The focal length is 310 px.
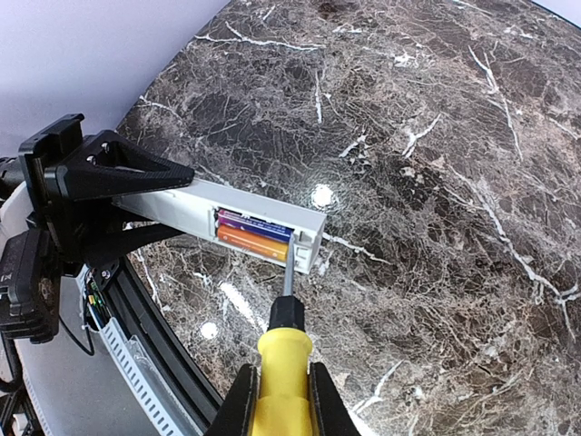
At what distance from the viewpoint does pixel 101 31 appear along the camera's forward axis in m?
0.426

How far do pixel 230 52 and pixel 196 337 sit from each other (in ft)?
1.442

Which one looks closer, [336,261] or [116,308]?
[336,261]

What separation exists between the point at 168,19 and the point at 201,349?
0.580m

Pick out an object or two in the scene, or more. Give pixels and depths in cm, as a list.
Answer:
- screwdriver (283, 363): 8.8 cm

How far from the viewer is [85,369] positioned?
414 millimetres

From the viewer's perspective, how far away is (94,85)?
18.89 inches

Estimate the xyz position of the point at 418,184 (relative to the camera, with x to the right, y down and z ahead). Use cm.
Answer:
(14.1, -3.5, 30.1)

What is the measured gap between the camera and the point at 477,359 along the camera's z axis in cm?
23.5

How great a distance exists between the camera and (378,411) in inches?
10.13

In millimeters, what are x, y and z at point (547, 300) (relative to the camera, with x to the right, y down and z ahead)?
(260, 79, 219)

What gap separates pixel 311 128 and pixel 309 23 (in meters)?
0.203

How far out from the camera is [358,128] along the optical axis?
0.343 m

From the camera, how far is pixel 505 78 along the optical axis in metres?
0.285

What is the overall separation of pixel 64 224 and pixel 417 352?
12.10 inches

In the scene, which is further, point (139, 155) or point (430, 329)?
point (430, 329)

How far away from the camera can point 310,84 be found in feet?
1.264
